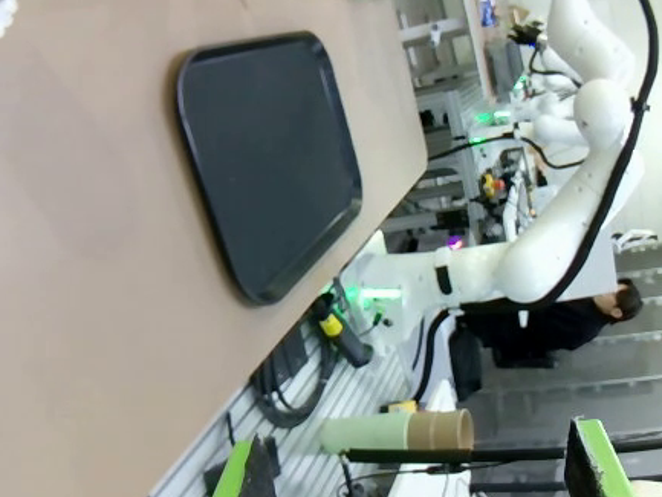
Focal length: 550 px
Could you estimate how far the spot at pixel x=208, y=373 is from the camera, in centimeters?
48.2
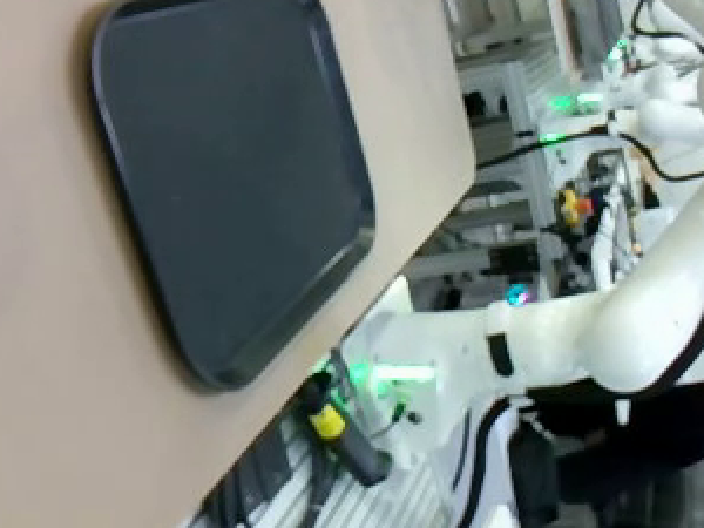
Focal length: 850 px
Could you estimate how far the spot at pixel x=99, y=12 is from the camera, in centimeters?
49.6
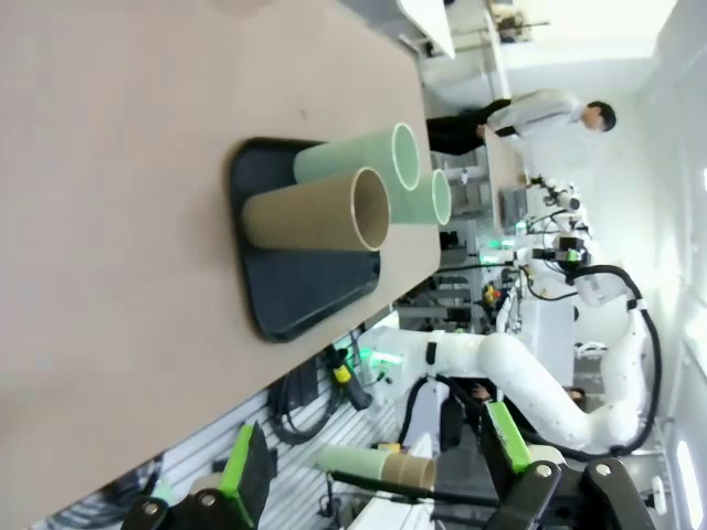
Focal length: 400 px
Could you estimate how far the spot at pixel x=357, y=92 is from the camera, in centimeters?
71.9
